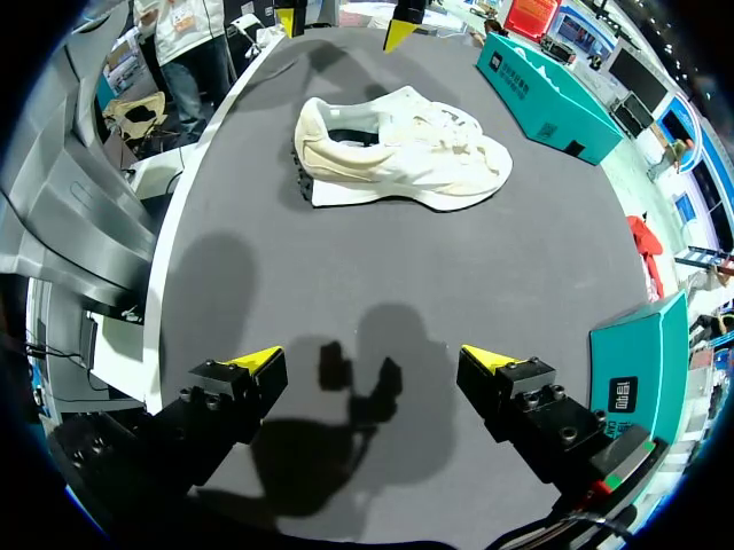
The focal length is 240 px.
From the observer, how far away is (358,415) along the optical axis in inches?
8.36

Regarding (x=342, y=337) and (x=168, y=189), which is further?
(x=168, y=189)

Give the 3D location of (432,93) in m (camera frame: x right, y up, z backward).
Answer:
(0.133, 0.358, -0.404)

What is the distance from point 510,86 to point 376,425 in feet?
2.278

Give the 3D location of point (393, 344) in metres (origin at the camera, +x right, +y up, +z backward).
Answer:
(0.025, -0.082, -0.240)

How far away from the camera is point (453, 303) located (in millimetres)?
259

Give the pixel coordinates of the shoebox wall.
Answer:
(642, 367)

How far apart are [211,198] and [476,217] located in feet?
1.218

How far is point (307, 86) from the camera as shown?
1.271 ft

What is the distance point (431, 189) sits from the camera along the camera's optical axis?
0.879 feet

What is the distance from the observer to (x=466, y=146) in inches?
9.04

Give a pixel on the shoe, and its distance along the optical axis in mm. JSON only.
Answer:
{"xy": [400, 149], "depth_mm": 217}

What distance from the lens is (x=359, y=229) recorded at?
0.923 feet

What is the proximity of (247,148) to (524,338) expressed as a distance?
482 mm

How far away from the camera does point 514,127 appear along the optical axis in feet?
1.297

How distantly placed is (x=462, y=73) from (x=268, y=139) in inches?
21.04

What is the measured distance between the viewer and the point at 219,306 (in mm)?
239

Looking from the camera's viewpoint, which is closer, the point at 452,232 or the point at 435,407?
the point at 435,407

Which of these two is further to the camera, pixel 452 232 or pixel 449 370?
pixel 452 232
